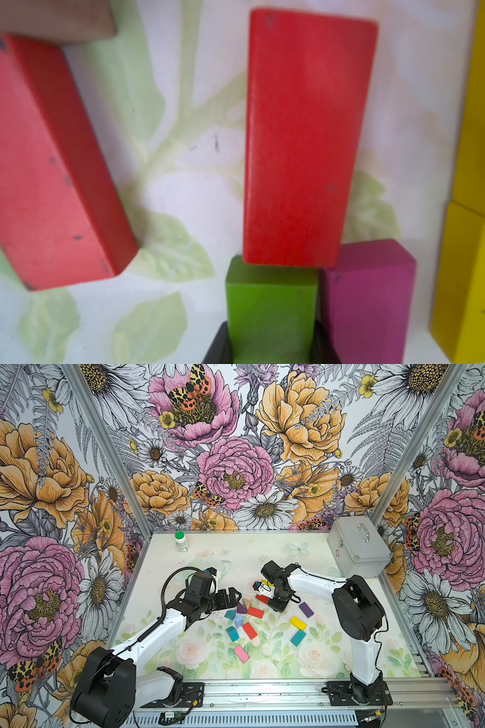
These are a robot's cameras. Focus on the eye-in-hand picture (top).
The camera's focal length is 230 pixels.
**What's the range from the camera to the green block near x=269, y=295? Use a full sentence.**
The green block near x=269, y=295 appears at a camera distance of 0.072 m.

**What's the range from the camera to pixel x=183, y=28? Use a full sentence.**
Pixel x=183, y=28 appears at a camera distance of 0.068 m.

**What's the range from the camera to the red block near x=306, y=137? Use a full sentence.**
The red block near x=306, y=137 appears at a camera distance of 0.058 m.

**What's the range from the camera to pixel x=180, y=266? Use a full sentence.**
Pixel x=180, y=266 appears at a camera distance of 0.089 m.

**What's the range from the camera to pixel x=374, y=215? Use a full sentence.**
Pixel x=374, y=215 appears at a camera distance of 0.077 m.

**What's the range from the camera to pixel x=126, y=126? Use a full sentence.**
Pixel x=126, y=126 appears at a camera distance of 0.077 m.

